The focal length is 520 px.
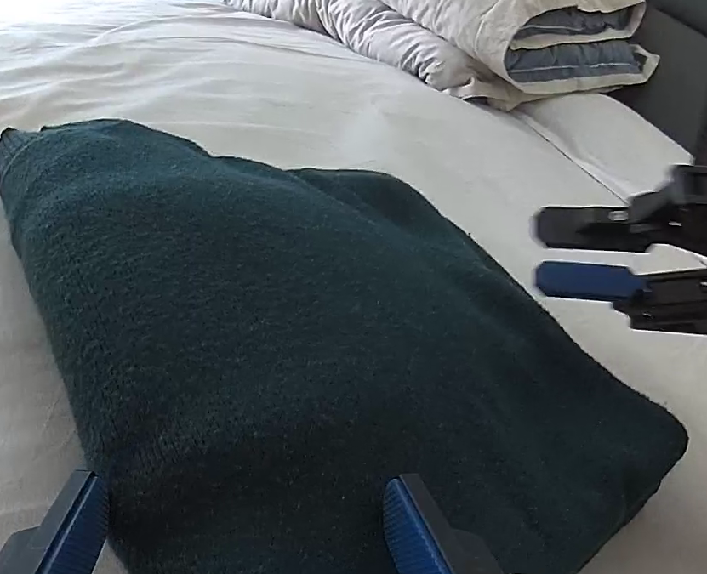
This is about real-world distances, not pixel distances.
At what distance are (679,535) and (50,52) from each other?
2.859 ft

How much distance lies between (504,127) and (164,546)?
3.182 feet

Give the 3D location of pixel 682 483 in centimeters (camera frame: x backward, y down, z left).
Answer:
(-31.7, 13.2, -25.3)

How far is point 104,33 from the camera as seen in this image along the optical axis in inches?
29.54

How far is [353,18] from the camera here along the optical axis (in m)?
1.177

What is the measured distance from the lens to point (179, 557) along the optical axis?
13.9cm

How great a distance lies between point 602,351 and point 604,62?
3.655 ft

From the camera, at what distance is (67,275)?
0.198 metres

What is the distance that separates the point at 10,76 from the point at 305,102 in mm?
370

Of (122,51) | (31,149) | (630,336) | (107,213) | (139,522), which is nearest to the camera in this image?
(139,522)

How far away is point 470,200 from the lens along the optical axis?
56.5cm

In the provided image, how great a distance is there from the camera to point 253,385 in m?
0.182

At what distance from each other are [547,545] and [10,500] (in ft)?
0.717

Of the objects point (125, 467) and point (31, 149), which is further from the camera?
point (31, 149)

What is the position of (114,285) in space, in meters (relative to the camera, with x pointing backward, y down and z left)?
(-0.195, -0.002, 0.094)

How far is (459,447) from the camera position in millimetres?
208

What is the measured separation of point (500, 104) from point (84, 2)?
95.8 centimetres

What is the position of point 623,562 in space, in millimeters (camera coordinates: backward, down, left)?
(-241, 145, -161)

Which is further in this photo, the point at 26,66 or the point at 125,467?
the point at 26,66

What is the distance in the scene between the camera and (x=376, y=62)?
107.7cm

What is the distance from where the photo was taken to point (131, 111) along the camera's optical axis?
48.2 centimetres

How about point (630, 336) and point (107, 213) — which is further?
point (630, 336)

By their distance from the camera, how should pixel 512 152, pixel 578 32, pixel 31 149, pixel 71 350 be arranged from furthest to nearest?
pixel 578 32
pixel 512 152
pixel 31 149
pixel 71 350
